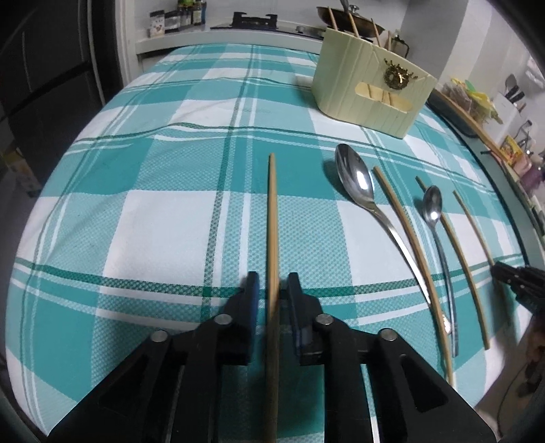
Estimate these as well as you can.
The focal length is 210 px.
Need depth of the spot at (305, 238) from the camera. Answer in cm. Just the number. 14.9
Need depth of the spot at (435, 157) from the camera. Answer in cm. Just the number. 27.4
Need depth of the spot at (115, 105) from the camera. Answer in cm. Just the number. 22.8
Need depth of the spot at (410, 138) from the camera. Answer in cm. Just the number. 28.6
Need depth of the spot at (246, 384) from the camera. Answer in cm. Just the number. 9.2
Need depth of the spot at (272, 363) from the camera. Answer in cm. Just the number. 10.1
